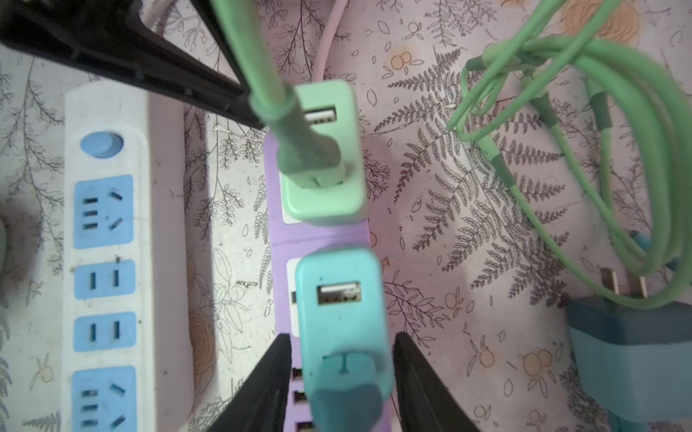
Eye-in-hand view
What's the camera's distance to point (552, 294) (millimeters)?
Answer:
136 mm.
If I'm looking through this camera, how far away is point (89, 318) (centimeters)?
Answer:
12.3 cm.
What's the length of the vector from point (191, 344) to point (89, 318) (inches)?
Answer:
2.0 in.
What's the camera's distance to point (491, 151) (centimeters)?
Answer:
13.8 cm.
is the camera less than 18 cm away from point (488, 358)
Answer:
Yes.
